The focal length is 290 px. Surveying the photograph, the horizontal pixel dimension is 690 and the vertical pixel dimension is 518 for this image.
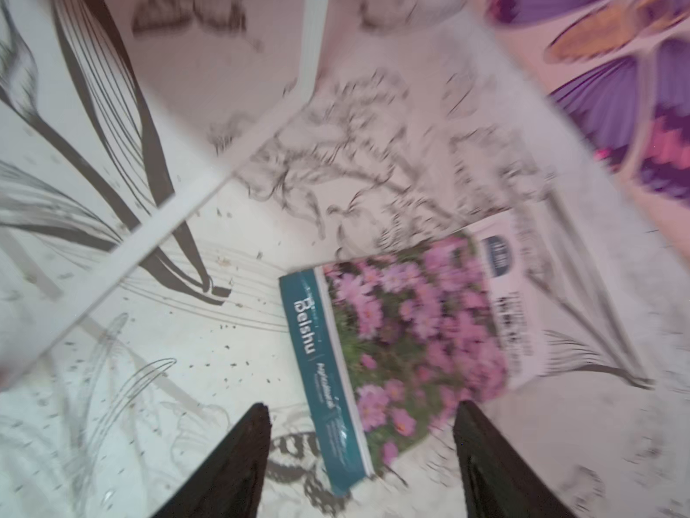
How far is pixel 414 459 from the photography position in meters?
0.177

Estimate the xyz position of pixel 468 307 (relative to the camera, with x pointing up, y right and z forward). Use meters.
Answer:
(-0.029, 0.082, 0.188)

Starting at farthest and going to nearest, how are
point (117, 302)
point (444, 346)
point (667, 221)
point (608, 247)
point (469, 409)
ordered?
point (667, 221) > point (608, 247) > point (444, 346) > point (117, 302) > point (469, 409)

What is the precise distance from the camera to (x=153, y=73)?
0.166 metres

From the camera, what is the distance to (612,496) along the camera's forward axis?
209mm

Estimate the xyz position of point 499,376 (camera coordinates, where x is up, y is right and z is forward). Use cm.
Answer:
(-7.4, 10.5, 19.2)

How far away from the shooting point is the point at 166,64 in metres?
0.168

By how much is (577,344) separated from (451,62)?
0.740 ft

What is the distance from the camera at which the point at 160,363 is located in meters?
0.152

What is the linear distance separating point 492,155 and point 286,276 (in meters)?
0.177

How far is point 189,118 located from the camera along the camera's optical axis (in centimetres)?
16.8

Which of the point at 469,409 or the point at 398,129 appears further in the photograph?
the point at 398,129

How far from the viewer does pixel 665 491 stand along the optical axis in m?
0.222

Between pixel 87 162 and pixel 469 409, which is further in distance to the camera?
pixel 87 162

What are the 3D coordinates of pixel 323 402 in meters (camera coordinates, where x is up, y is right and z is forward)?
(-0.074, -0.012, 0.165)

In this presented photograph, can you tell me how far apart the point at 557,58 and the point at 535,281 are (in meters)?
0.185

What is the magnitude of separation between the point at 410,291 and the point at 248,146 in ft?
0.412

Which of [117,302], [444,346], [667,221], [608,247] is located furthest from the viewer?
[667,221]

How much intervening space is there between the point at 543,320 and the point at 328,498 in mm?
184

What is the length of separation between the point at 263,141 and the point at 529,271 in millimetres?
206

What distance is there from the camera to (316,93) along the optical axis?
18.8cm

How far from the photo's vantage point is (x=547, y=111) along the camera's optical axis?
23.9 cm

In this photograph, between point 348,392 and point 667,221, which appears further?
point 667,221
